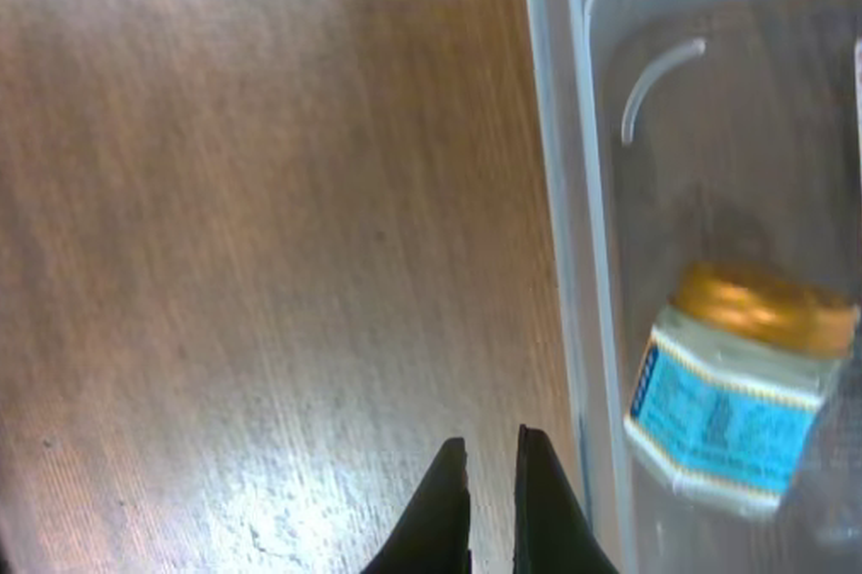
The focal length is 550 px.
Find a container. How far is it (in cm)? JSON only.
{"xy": [726, 183], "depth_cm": 15.3}
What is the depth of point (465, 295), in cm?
17.3
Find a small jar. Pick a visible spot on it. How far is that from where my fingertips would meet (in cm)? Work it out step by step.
Where the fingertips would meet: pixel (469, 468), depth ≈ 9.5 cm
Small jar: pixel (745, 355), depth ≈ 12.5 cm
Ahead = object depth − fingertip depth = 12.5 − 9.5 = 3.0 cm
Right of the fingertips ≈ 6.3 cm
Down from the fingertips ≈ -1.4 cm
Distance = √(ahead² + right² + down²) = √(3.0² + 6.3² + (-1.4)²) = 7.1 cm
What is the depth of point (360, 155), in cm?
17.2
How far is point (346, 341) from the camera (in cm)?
18.3
